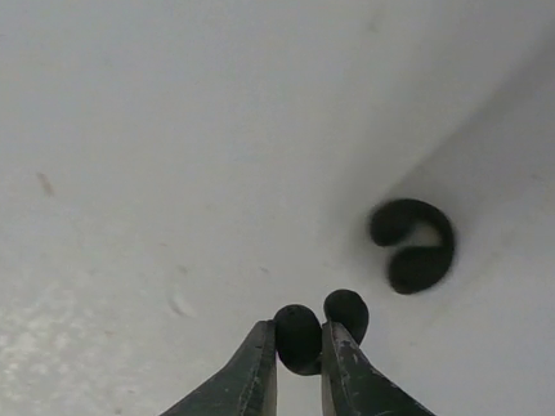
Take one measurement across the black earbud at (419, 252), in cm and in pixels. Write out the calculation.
Physical span ~ 2.5 cm
Opposite edges: (398, 200), (433, 284)
Span in the image = sqrt((433 - 398)**2 + (284 - 200)**2) = 91 px
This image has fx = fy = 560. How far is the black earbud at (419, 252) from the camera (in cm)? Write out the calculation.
Depth = focal length * physical span / span in the image = 560 * 2.5 / 91 = 15.4 cm
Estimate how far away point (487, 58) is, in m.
0.14
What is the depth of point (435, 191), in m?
0.15
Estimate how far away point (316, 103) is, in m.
0.15
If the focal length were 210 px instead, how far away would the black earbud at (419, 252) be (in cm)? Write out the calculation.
Depth = focal length * physical span / span in the image = 210 * 2.5 / 91 = 5.8 cm
